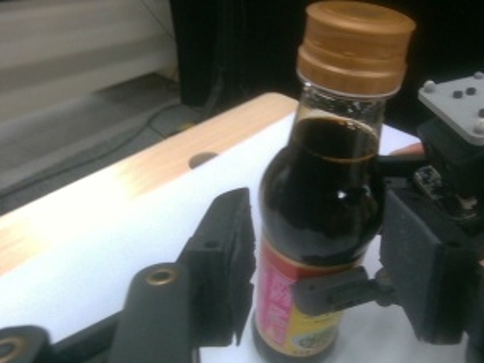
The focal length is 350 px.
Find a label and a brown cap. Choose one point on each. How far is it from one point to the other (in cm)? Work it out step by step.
Label: at (298, 334), depth ≈ 21.5 cm
Brown cap: at (353, 47), depth ≈ 11.9 cm
Difference across the image ≈ 13.6 cm
Depth difference = 21.5 − 11.9 = 9.6 cm
Total distance = √(difference across the image² + depth difference²) = √(13.6² + 9.6²) = 16.6 cm
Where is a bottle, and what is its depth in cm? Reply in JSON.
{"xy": [322, 182], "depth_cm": 15.4}
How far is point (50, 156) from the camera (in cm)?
148.7
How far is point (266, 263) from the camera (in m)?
0.19
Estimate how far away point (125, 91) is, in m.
1.98
